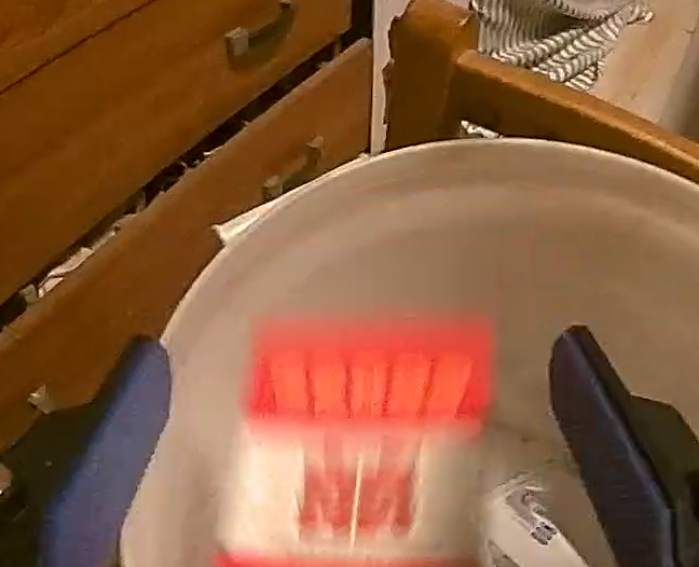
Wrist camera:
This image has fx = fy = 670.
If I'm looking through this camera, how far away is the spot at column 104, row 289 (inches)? 23.3
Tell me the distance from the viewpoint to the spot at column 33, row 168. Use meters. 0.470
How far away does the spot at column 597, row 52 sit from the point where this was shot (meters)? 1.104
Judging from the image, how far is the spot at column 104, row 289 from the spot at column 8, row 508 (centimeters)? 55.1
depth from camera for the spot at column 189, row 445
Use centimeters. 18.6
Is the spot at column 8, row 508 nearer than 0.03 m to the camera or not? No.
